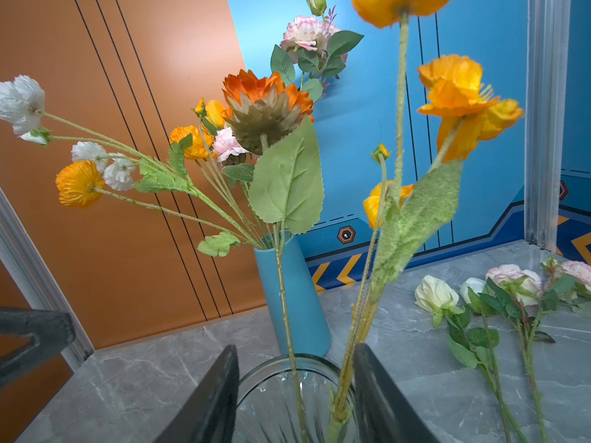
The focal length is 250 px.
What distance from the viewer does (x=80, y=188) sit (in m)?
0.327

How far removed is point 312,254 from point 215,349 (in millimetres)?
294

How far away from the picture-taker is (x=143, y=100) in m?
0.514

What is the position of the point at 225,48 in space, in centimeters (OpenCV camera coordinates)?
(-14.1, -32.7, 49.0)

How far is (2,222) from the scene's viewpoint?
1.827 feet

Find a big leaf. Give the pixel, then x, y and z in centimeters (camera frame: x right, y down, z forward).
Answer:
[289,181], at (-0.5, -3.2, 21.1)

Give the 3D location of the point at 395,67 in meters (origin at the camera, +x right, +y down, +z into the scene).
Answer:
(0.209, -0.304, 0.511)

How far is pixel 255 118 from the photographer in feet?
0.776

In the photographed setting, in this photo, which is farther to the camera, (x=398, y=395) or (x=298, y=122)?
(x=298, y=122)

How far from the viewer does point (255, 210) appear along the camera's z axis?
0.217 metres

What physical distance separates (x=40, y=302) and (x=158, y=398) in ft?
1.337

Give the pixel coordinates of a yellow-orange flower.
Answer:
[455, 95]

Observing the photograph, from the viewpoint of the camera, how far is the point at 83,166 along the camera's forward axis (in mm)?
328

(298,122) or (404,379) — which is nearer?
(298,122)

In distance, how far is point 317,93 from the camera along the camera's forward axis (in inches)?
15.13

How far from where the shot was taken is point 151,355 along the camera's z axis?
0.580m

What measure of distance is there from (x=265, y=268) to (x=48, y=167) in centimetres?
55.0

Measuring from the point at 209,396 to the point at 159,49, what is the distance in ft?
1.995

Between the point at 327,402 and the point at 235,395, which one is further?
the point at 327,402
